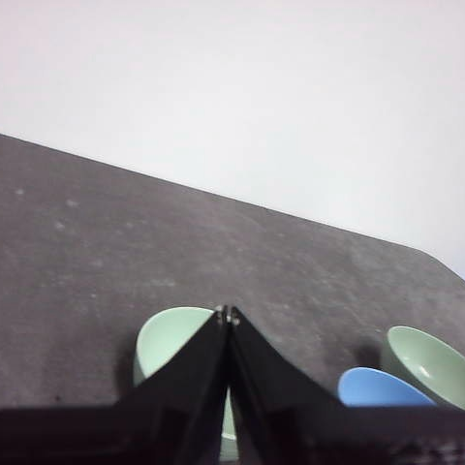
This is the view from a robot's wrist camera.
**Question:** Determine if the blue bowl located at (x=362, y=387) is positioned left of the end effector. Reply YES or NO.
**Answer:** NO.

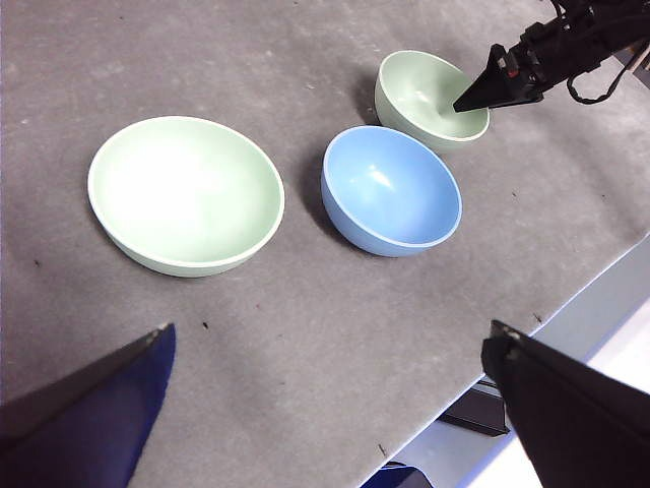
**Question:** Determine if the blue bowl located at (x=391, y=195) is positioned left of the end effector. Reply YES or NO.
**Answer:** NO.

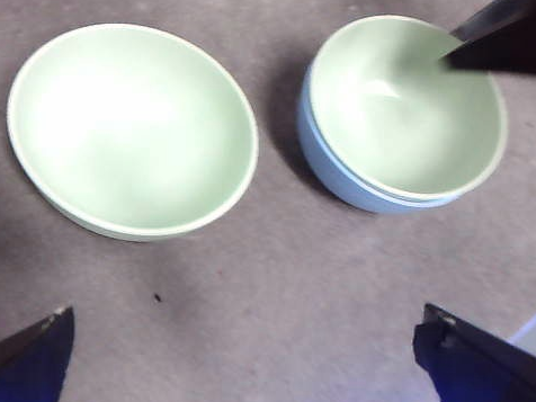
**Question:** Determine if the green bowl located at (x=133, y=132) is positioned left of the end effector. Reply YES or NO.
**Answer:** YES.

